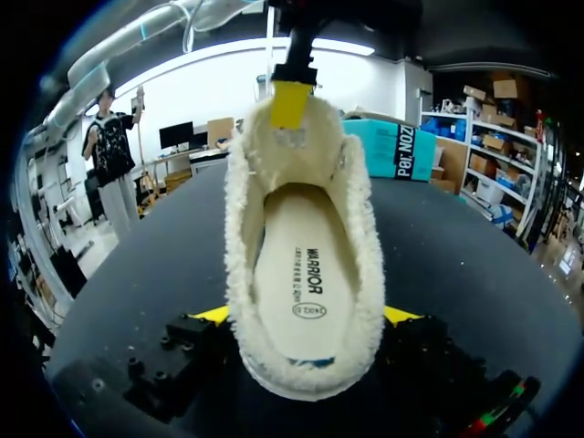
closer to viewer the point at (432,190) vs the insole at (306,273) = The insole at (306,273)
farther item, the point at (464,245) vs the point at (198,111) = The point at (198,111)
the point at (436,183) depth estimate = 59.1 in
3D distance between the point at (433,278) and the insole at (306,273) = 4.8 in
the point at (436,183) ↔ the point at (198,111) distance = 139.8 in
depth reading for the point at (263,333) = 2.6 in
